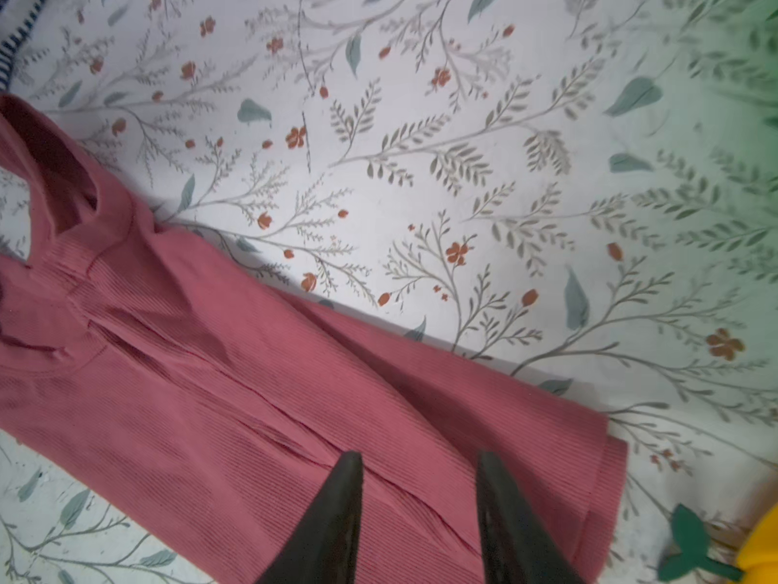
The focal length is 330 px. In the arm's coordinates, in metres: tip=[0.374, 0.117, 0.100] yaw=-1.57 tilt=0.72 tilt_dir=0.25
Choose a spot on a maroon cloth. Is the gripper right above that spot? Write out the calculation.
Maroon cloth: at (191, 386)
Where the gripper would land: (452, 428)
Gap right in the image ≈ -0.164 m
Gap up in the image ≈ 0.017 m
Image right, in the arm's axes = (cos(yaw), sin(yaw)) = (cos(-1.57), sin(-1.57)) = (0.001, -1.000)
Image up, in the arm's axes = (-sin(yaw), cos(yaw)) = (1.000, 0.001)
Move = gap right × image right + gap up × image up = -0.164 × (0.001, -1.000) + 0.017 × (1.000, 0.001) = (0.017, 0.164) m
Target = tip + move = (0.374, 0.117) + (0.017, 0.164) = (0.391, 0.281) m
Distance to move = √(0.017² + 0.164²) = 0.165 m
Lined up (within 0.02 m)? 0.165 ≥ 0.02, so no
